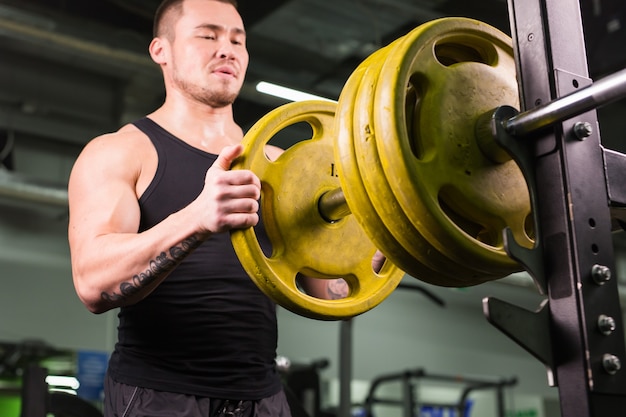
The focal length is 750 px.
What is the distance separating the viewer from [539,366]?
31.0 feet

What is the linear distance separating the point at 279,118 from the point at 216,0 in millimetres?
589

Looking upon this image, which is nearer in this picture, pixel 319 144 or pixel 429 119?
pixel 429 119

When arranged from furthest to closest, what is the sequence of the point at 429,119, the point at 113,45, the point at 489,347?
the point at 489,347 > the point at 113,45 > the point at 429,119

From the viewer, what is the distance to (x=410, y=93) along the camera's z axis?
1.31 meters

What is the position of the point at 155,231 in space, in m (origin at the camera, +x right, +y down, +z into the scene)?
(-0.31, 0.05, 1.47)

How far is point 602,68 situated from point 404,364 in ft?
13.3

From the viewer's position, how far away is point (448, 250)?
1.15m

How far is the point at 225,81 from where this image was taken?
1.90m

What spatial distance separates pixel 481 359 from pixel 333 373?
2.17 m

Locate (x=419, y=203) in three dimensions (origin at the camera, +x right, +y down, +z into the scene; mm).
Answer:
(161, -8, 1130)

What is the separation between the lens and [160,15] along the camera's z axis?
2.09 meters

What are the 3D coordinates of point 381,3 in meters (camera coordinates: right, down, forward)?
(0.48, -1.42, 5.20)

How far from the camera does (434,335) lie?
339 inches

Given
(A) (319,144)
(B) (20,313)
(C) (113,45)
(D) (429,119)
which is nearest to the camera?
(D) (429,119)

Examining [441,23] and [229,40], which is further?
[229,40]

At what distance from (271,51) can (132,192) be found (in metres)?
4.36

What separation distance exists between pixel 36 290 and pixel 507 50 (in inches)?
233

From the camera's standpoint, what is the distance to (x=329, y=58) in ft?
19.8

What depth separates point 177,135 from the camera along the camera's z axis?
1.85 m

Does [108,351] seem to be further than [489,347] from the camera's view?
No

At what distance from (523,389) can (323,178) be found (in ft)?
27.0

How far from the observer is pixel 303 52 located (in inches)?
235
